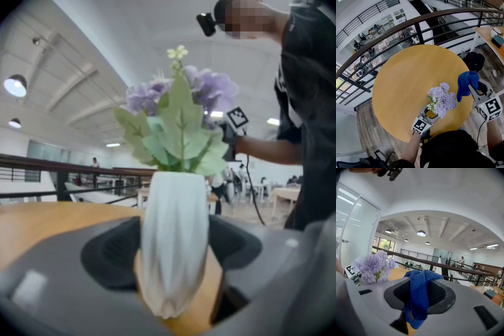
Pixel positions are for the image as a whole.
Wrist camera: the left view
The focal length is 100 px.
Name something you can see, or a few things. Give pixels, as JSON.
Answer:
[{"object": "white ribbed vase", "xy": [174, 216]}]

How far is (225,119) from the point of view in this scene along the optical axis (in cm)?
22.1

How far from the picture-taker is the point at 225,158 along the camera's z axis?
257 mm

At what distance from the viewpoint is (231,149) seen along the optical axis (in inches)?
9.66

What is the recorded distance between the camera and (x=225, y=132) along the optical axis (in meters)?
0.23
